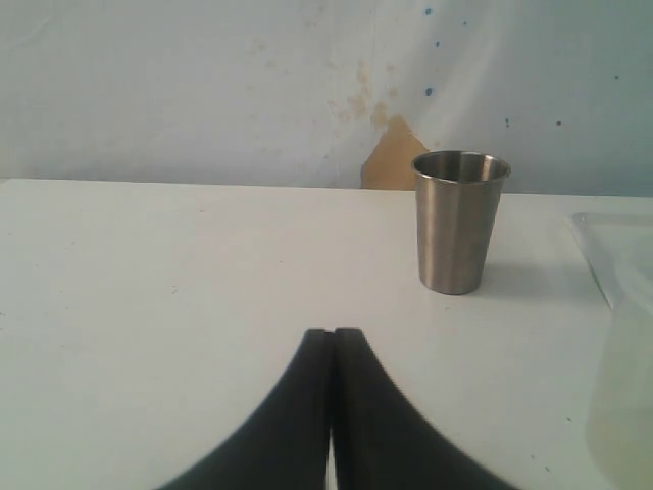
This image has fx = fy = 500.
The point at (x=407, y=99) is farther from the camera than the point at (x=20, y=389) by 33 cm.
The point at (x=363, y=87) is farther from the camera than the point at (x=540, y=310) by 24 cm.
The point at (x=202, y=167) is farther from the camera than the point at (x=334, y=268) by 24 cm.
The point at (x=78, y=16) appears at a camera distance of 68 cm.
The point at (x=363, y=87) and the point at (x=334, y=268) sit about 30 cm from each other.
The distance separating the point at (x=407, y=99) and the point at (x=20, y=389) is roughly 55 cm.
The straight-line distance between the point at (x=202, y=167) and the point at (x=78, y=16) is 26 cm.
